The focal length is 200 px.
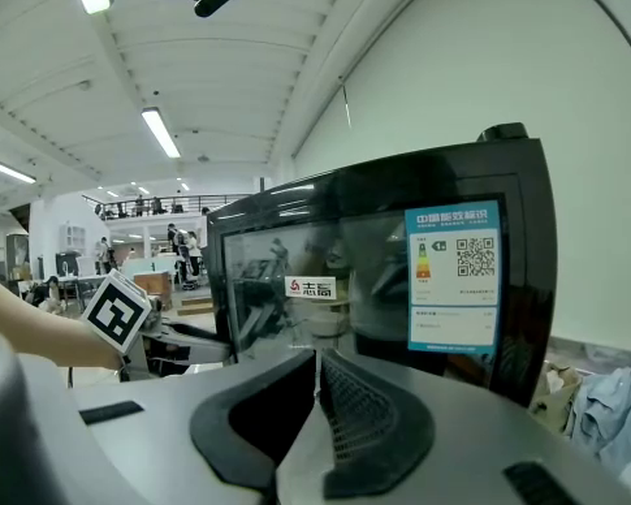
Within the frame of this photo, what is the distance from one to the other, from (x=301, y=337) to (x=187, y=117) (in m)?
3.21

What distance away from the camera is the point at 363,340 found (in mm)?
163

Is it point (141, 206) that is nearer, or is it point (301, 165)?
point (301, 165)

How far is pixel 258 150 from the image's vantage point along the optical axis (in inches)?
130.65

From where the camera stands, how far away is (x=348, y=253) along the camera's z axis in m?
0.17

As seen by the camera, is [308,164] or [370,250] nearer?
[370,250]

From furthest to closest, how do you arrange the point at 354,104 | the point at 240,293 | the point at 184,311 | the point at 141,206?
1. the point at 141,206
2. the point at 184,311
3. the point at 354,104
4. the point at 240,293

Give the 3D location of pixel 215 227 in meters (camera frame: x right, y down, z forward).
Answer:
(-0.144, -0.037, 0.266)

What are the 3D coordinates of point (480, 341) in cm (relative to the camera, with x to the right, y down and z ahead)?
(12.3, 6.7, 11.2)

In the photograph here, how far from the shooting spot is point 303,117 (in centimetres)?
211.5

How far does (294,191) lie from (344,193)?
5.3cm

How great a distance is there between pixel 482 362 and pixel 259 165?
4225 millimetres

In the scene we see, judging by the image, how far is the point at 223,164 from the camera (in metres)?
3.48

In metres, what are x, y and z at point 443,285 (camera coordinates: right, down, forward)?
(0.093, 0.024, 0.127)

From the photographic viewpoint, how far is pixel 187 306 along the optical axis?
10.341 feet

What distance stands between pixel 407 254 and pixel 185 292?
460.1 cm

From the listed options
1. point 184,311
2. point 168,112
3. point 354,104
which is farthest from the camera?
point 184,311

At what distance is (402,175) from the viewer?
13.6 cm

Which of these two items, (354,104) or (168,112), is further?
(168,112)

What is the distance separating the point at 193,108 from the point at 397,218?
3052mm

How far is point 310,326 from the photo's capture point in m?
0.19

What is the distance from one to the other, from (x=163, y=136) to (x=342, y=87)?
219.5 centimetres

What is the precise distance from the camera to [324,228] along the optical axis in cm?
17.6
